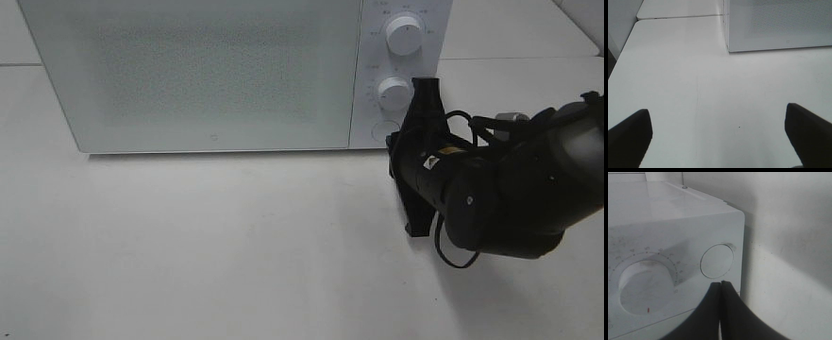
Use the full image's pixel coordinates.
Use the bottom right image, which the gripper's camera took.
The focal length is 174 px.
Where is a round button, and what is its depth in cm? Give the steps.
Location: (717, 261)
Endpoints: (703, 274), (730, 248)
Apparent span = sqrt((730 - 703)^2 + (274 - 248)^2) = 37 px
Physical span: about 3.5 cm
Depth = focal length * physical span / apparent span = 174 * 3.5 / 37 = 16.5 cm
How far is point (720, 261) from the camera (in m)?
0.164
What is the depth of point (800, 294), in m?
0.143
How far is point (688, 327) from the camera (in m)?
0.067
